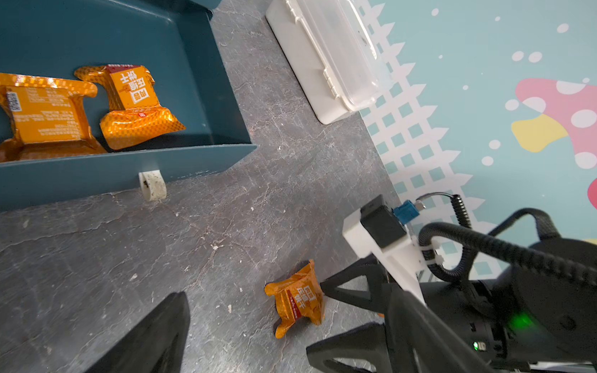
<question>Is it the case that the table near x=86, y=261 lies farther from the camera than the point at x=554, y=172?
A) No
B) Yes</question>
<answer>A</answer>
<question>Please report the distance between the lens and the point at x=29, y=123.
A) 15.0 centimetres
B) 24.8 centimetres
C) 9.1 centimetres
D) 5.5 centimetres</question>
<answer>A</answer>
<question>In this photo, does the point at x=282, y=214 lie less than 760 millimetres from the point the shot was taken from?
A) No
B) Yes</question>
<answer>B</answer>
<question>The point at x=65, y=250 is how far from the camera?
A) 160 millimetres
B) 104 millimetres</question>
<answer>A</answer>
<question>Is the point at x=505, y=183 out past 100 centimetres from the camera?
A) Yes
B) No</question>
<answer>B</answer>
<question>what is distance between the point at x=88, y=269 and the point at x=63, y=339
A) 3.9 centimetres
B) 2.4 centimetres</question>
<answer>A</answer>
